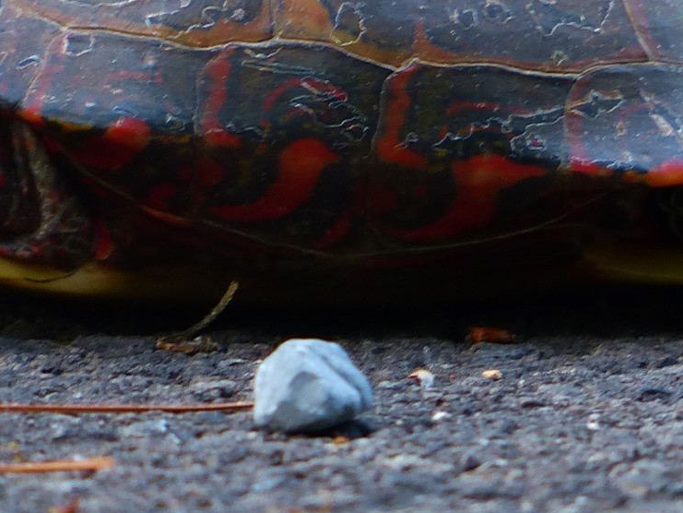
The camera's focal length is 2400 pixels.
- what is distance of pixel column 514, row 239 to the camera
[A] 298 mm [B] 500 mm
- [A] 298 mm
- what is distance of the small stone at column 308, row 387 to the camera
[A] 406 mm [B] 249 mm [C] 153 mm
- [B] 249 mm
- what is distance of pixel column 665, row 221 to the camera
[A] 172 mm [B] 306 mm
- [B] 306 mm
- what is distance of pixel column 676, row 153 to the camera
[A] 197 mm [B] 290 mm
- [B] 290 mm
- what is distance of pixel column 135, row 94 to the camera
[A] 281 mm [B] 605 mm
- [A] 281 mm
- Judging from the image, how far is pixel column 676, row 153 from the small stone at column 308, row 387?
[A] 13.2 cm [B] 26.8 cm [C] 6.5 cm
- [C] 6.5 cm
